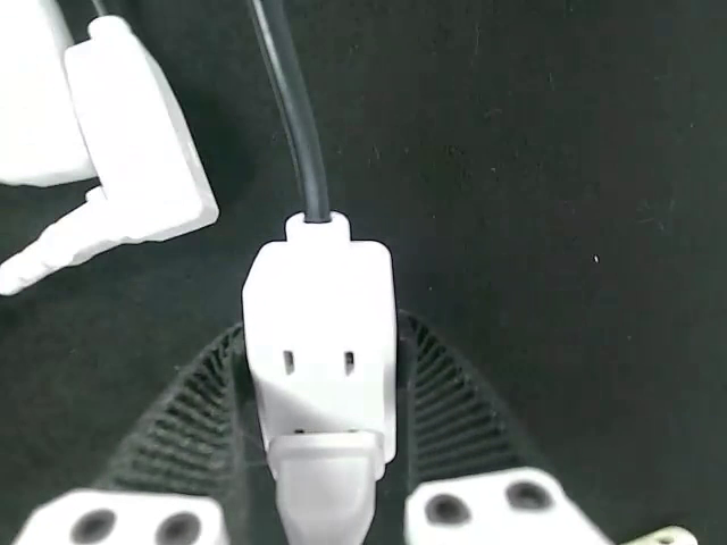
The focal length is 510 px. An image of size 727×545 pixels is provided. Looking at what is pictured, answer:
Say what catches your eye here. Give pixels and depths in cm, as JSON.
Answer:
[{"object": "outlet socket", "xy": [322, 307], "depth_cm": 10.7}, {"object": "plug", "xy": [131, 158], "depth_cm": 12.9}]

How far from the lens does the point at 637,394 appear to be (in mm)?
183

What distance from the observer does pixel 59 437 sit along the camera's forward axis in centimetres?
14.8

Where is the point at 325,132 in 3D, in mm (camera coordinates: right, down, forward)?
(-10, -40, 154)

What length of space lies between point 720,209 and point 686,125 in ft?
0.108

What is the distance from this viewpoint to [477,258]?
167 millimetres

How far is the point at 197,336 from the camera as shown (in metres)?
0.152

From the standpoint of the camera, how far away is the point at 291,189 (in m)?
0.154

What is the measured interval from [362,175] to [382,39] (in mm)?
41

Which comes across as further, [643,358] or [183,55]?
[643,358]

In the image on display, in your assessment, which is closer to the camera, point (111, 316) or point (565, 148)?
point (111, 316)

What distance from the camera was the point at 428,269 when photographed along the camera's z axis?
0.541 feet

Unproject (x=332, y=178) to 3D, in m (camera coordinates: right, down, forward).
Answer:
(-0.008, -0.026, 0.156)

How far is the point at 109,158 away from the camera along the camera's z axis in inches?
5.04

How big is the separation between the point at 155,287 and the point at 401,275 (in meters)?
0.074

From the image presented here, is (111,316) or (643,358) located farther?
(643,358)

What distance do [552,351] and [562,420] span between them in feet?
0.086

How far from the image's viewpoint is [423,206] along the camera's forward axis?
16.2cm
